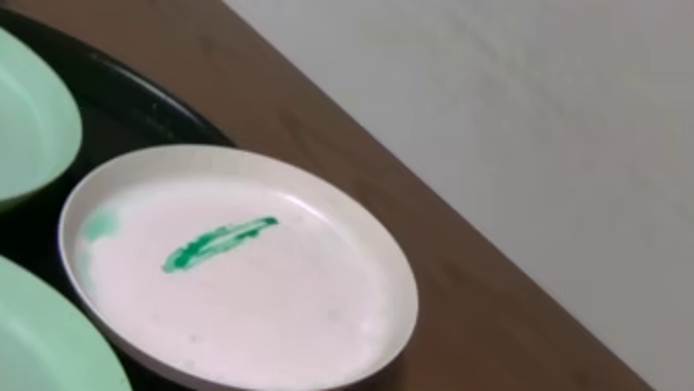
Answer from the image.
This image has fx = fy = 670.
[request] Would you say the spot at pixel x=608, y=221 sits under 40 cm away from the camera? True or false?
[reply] false
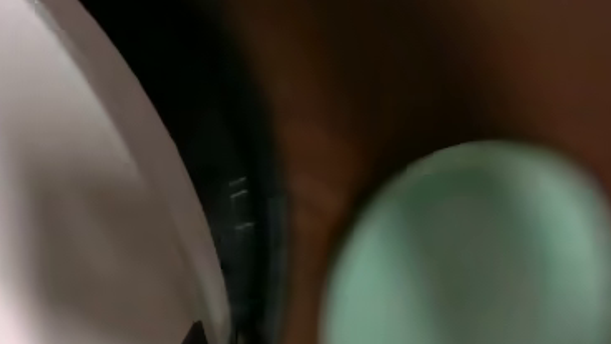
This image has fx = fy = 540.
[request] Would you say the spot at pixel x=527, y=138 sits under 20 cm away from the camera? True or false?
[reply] false
